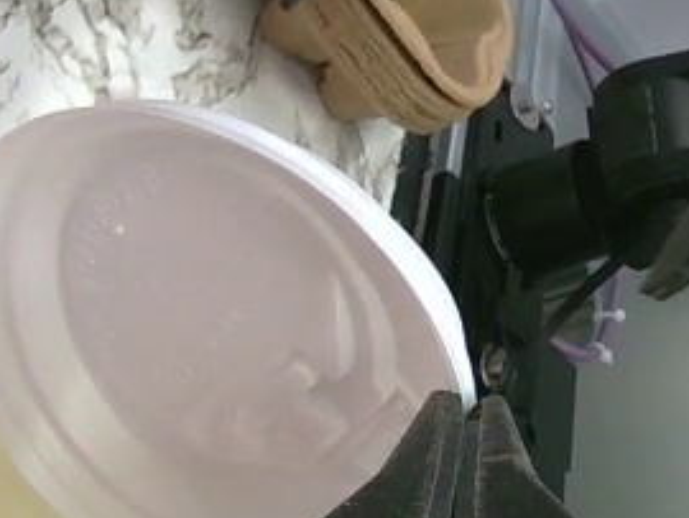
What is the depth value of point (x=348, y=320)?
16.0 cm
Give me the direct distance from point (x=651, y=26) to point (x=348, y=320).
69.7 cm
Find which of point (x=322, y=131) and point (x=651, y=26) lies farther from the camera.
point (x=651, y=26)
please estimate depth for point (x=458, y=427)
12.5 cm
